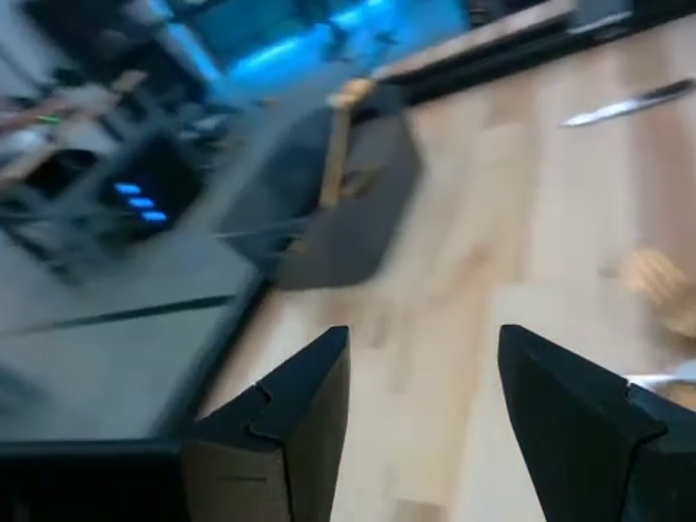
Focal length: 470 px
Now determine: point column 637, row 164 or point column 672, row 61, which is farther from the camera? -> Checking point column 637, row 164 against point column 672, row 61, the farther from the camera turns out to be point column 672, row 61.
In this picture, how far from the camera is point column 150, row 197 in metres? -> Along the camera's viewing axis, point column 150, row 197 is 3.04 m out.
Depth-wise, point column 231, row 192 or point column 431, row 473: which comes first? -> Checking point column 231, row 192 against point column 431, row 473, the one with less depth is point column 431, row 473.
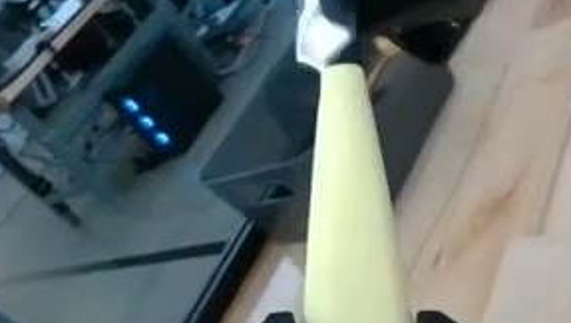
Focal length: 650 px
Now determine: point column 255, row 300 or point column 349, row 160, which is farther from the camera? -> Checking point column 255, row 300 against point column 349, row 160, the farther from the camera turns out to be point column 255, row 300.
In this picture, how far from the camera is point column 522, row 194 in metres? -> Along the camera's viewing axis, point column 522, row 194 is 0.38 m out.
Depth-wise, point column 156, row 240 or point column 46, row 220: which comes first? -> Checking point column 156, row 240 against point column 46, row 220, the one with less depth is point column 156, row 240.
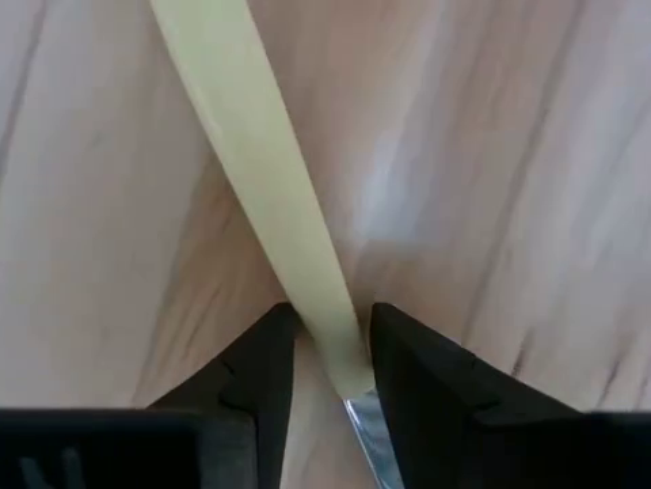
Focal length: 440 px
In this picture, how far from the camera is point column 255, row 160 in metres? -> Along the camera's viewing axis, point column 255, row 160 is 0.09 m out.
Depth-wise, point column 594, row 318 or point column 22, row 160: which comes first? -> Checking point column 594, row 318 against point column 22, row 160, the one with less depth is point column 22, row 160.
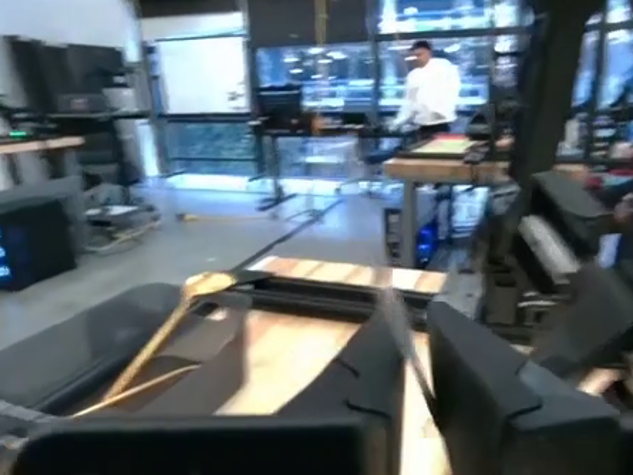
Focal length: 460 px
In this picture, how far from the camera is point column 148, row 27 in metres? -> Along the camera's viewing axis, point column 148, row 27 is 4.68 m out.
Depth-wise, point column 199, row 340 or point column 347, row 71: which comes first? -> Checking point column 199, row 340 against point column 347, row 71, the one with less depth is point column 199, row 340.
